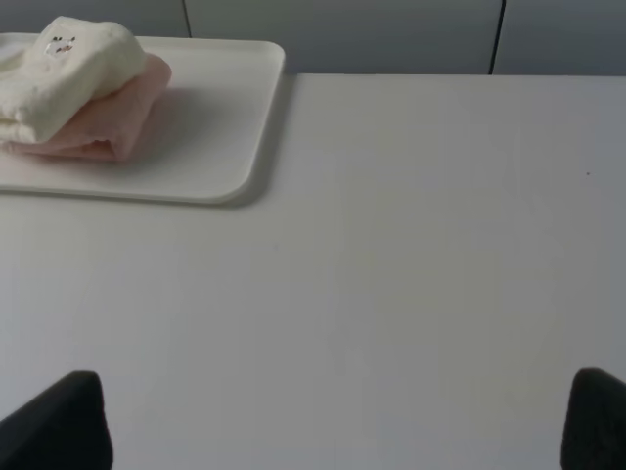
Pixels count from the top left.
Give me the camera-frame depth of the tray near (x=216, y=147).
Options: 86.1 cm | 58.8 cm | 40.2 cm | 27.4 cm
58.8 cm
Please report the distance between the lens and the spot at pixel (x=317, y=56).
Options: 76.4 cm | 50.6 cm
76.4 cm
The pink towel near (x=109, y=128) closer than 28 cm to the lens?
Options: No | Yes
No
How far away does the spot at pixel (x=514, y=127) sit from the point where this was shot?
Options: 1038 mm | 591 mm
591 mm
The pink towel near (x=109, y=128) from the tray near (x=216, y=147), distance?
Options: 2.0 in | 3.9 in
3.9 in
